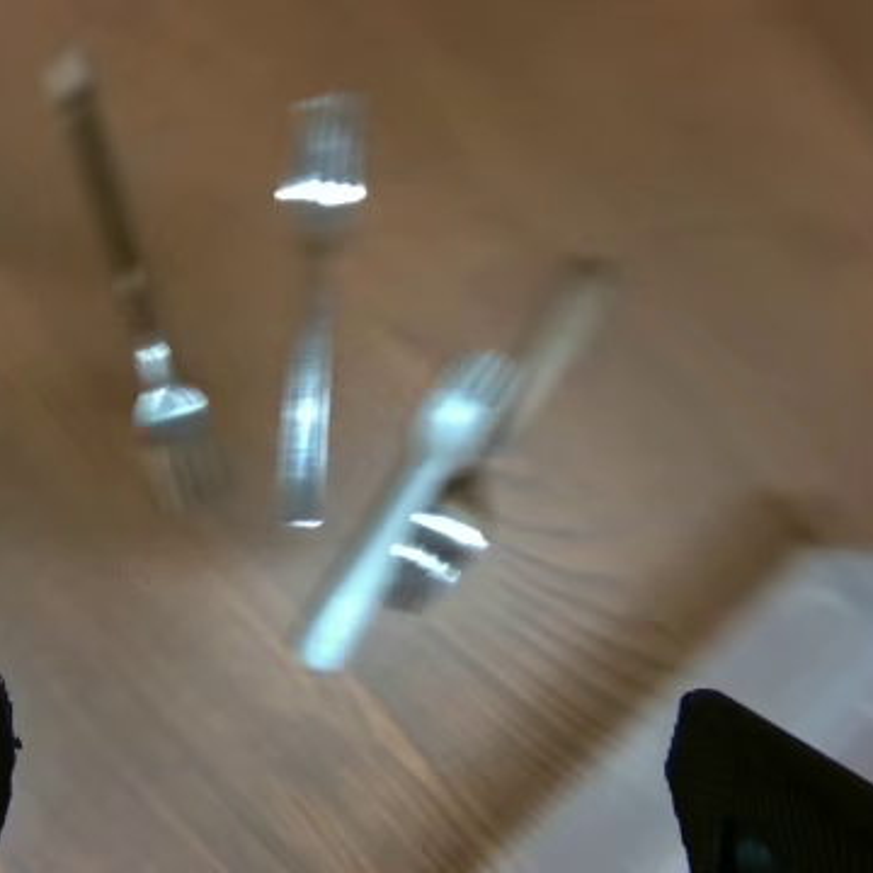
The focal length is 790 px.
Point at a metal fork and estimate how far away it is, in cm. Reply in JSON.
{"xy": [321, 190], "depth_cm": 35.1}
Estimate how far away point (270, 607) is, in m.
0.34
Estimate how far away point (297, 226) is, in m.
0.35
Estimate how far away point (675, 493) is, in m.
0.38
